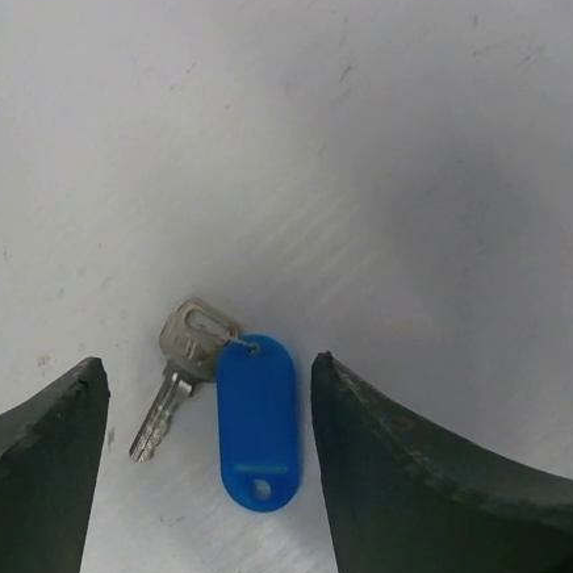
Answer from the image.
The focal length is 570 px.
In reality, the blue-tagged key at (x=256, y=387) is 2 cm wide.
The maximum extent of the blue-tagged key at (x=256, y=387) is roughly 5 cm.
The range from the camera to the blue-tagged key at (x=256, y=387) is 15 cm.
